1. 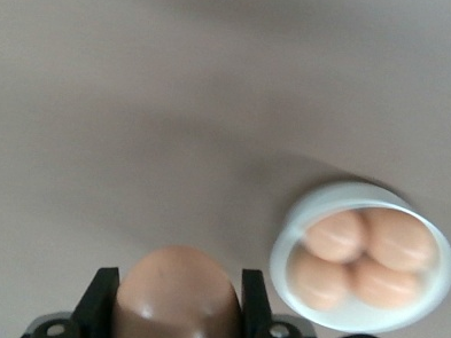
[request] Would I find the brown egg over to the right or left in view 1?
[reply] Right.
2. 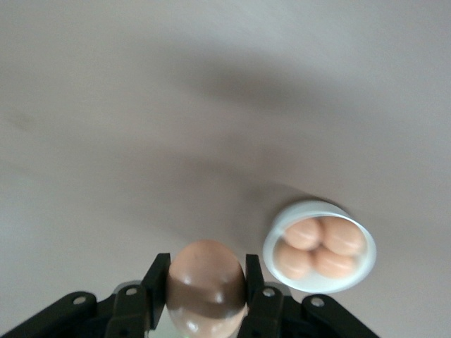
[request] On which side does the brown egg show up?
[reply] Right.
